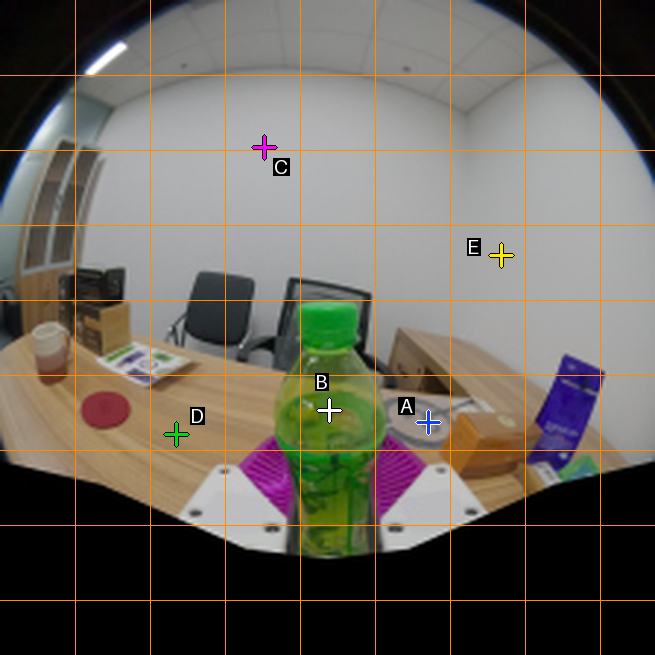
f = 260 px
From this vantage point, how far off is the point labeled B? 9.2 centimetres.
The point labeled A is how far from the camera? 40.5 centimetres.
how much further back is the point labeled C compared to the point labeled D 106.3 centimetres.
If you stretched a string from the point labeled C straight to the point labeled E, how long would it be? 155.5 centimetres.
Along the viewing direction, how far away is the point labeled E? 107.8 centimetres.
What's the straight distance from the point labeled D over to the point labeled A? 39.5 centimetres.
